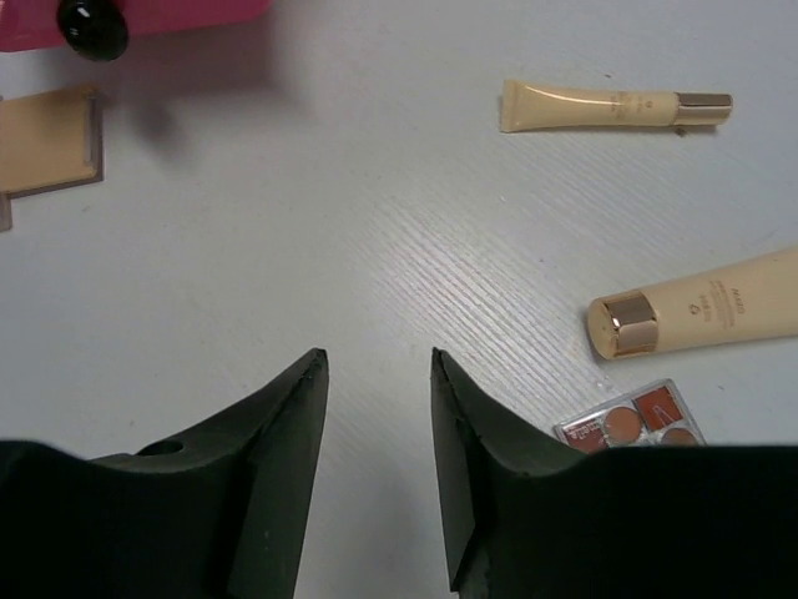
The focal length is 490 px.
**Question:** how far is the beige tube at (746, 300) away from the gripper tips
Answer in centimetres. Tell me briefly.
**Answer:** Roughly 20.0 cm.

